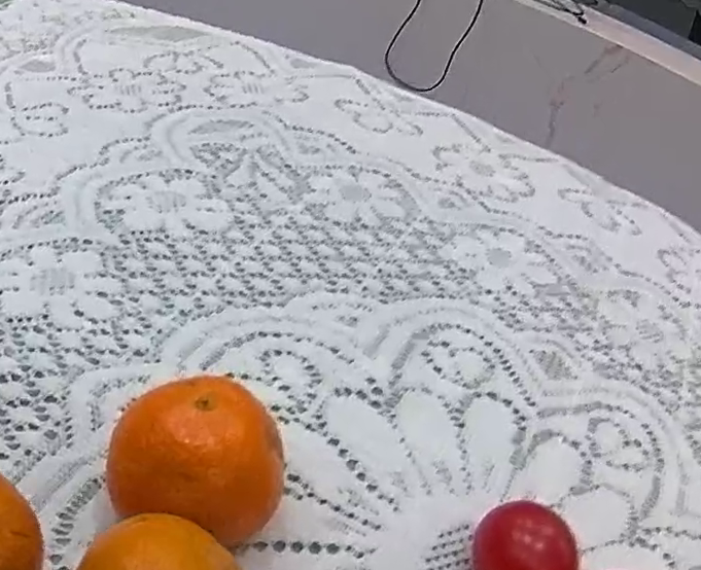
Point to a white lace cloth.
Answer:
[288,263]

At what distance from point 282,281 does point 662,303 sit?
19.7cm

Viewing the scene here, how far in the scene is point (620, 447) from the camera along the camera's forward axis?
27.4cm

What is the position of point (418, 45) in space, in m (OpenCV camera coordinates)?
(0.154, -0.491, 1.529)

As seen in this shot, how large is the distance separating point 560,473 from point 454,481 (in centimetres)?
4.4

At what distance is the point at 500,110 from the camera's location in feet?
4.98

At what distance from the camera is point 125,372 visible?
0.24 metres

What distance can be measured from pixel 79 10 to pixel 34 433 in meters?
0.43

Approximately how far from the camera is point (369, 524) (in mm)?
215

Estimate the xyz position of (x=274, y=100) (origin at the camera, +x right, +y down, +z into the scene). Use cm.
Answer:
(-4.0, -10.9, 44.5)

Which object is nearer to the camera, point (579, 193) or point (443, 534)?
point (443, 534)

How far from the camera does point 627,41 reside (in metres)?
1.41

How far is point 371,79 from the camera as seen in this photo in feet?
1.68

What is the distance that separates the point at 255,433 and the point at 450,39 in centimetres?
143.0

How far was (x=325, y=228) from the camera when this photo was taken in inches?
13.53

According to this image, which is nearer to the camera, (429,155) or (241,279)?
(241,279)

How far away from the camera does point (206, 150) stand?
0.38 m

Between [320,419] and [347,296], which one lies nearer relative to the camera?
[320,419]
